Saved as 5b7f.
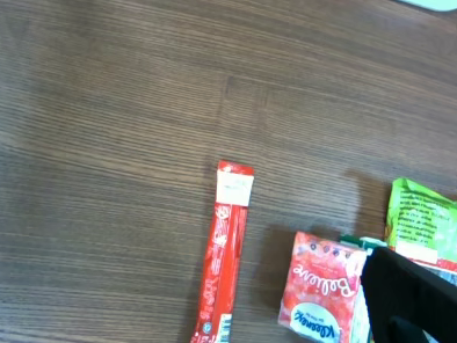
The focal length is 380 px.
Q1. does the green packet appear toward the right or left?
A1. Right.

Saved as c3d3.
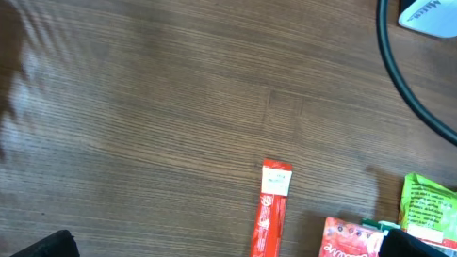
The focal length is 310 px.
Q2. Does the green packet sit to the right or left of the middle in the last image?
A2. Right.

